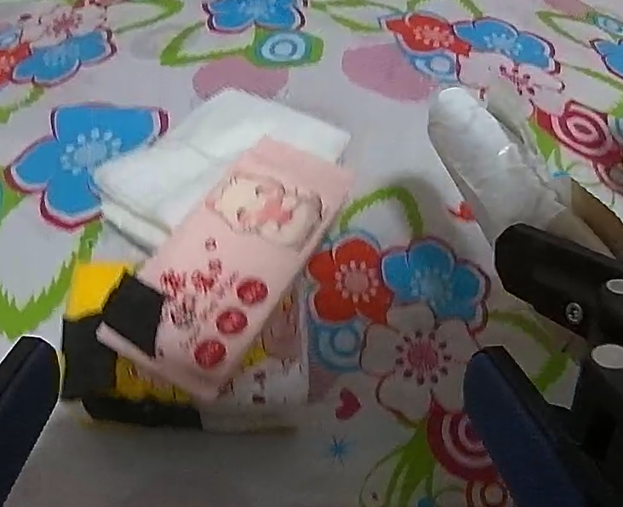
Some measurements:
distance camera point (120,337)
Reply in plain English.
Around 5.5 in.
Depth to point (442,444), please. Reply in plain English.
6.0 in.
the depth at point (35,56)? Reply in plain English.
The depth is 11.8 in.
Distance from camera to point (326,445) minus distance to point (539,216): what is it? Reply in plain English.
0.8 in more distance.
Point (281,467) vs point (572,8): is the first one nearer the camera? (Y/N)
Y
What is the distance between point (326,445) and point (539,216), measured point to point? Reply in plain English.
3.5 in
